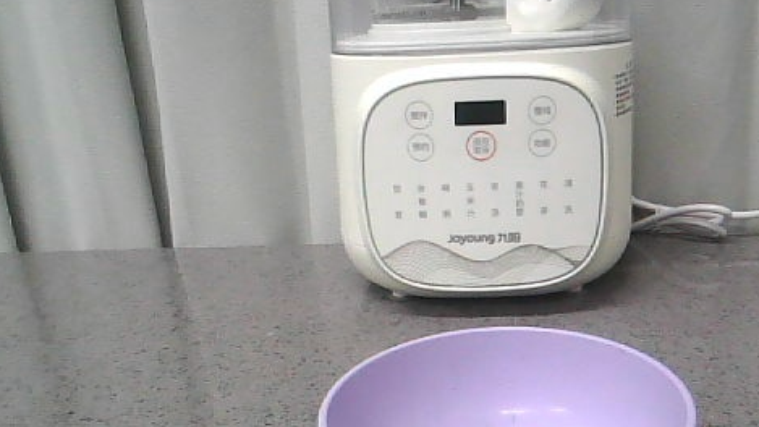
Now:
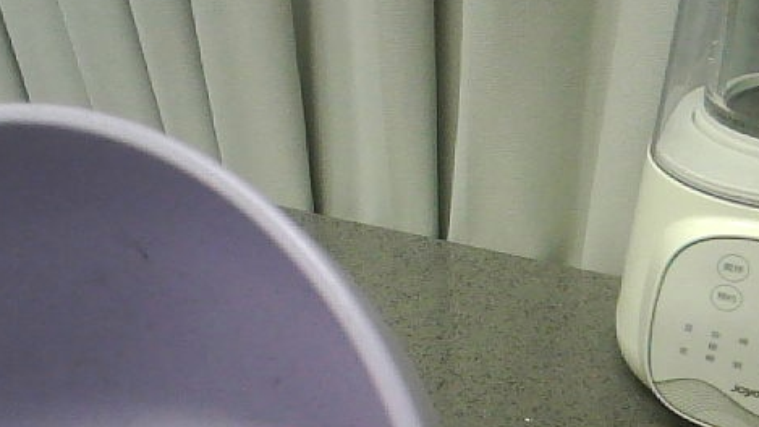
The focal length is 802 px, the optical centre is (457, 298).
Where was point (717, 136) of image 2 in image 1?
[385, 28]
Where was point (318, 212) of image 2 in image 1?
[22, 251]
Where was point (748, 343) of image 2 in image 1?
[450, 188]
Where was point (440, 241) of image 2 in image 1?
[165, 249]
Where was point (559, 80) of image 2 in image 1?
[250, 59]
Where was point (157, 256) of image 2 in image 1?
out of view
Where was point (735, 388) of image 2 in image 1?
[451, 239]
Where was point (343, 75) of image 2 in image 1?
[31, 98]
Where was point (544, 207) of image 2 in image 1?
[263, 189]
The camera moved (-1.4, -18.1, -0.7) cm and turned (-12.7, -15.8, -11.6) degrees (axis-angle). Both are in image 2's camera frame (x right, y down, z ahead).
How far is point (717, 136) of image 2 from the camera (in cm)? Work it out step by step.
Same point in image 1: (385, 28)
Lens distortion: small
With the camera's turn undone = (385, 28) rotated by (12.7, 15.8, 11.6) degrees = (696, -186)
Parallax in y = -186 - 136 = -322 px
Pixels from centre = -186 - 298 = -484 px
Depth = (focal length * move down - pixels from centre * move ahead) / parallax = (802 * (-18.1) - (-484) * (-0.7)) / (-322) = (-14516.2 - 338.8) / (-322) = -14855 / (-322) = 46.1 cm
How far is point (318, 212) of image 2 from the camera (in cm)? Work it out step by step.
Same point in image 1: (22, 251)
Lens distortion: small
With the camera's turn undone = (22, 251) rotated by (12.7, 15.8, 11.6) degrees = (297, 20)
Parallax in y = 20 - 212 = -192 px
Pixels from centre = 20 - 298 = -278 px
Depth = (focal length * move down - pixels from centre * move ahead) / parallax = (802 * (-18.1) - (-278) * (-0.7)) / (-192) = (-14516.2 - 194.6) / (-192) = -14710.8 / (-192) = 76.6 cm
